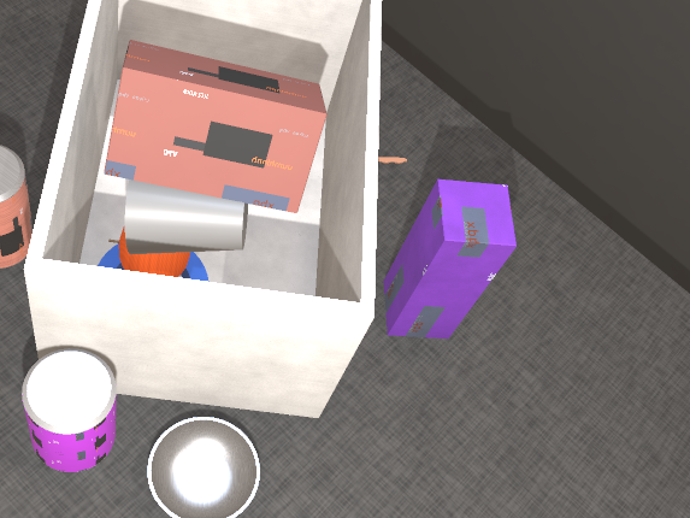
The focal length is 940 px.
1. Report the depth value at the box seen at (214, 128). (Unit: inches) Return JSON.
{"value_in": 29.2}
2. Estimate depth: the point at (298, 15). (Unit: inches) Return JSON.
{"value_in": 37.3}
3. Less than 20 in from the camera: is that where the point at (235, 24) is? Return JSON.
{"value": false}
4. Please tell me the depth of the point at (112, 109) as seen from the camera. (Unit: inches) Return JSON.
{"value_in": 40.1}
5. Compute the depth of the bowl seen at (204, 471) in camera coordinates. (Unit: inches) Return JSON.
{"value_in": 33.1}
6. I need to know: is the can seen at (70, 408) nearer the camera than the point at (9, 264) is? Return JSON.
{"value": true}
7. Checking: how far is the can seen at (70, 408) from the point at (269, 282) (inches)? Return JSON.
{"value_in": 10.9}
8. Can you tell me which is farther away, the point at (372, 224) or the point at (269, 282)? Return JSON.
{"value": "point at (269, 282)"}
